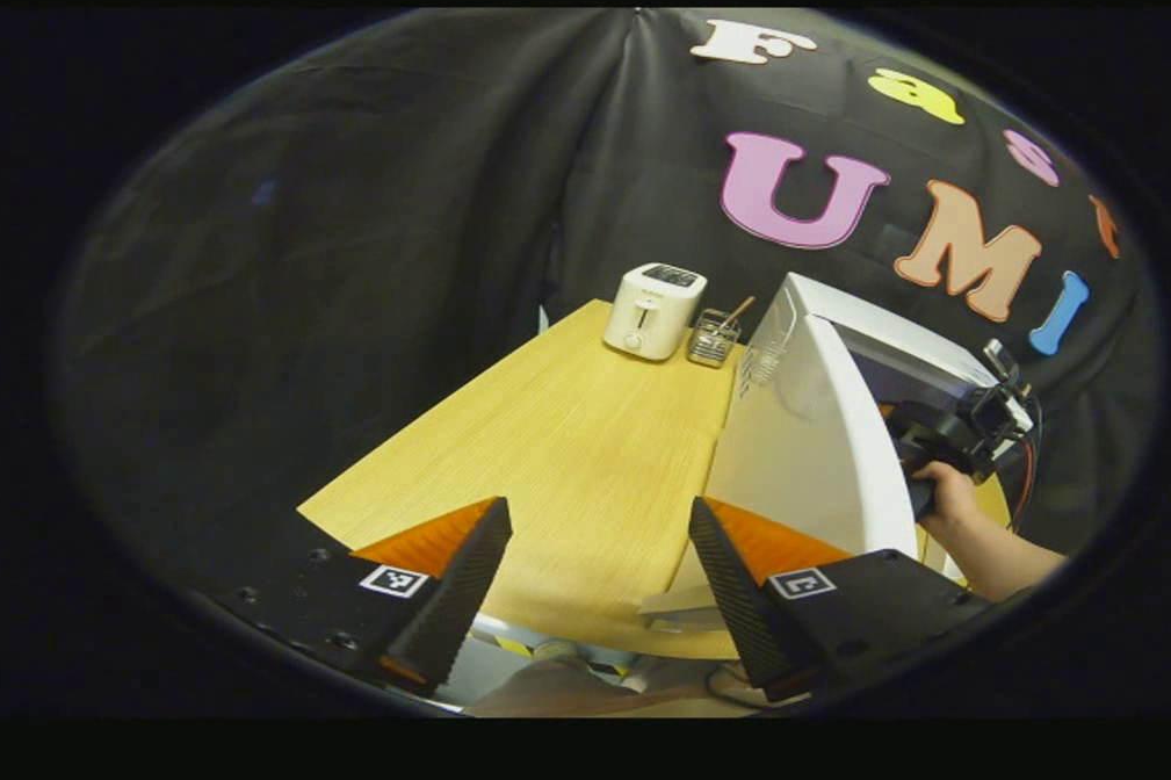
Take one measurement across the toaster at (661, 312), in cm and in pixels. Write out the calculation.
True size ~ 12.6 cm
Opposite edges: (616, 296), (687, 322)
Apparent size = sqrt((687 - 616)**2 + (322 - 296)**2) = 76 px
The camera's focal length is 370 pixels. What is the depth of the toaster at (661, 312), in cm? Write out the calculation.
Depth = focal length * true size / apparent size = 370 * 12.6 / 76 = 61.3 cm
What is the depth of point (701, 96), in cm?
51.0
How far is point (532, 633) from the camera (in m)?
0.226
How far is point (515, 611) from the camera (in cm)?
24.0
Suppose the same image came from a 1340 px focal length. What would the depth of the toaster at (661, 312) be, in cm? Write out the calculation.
Depth = focal length * true size / apparent size = 1340 * 12.6 / 76 = 222.2 cm
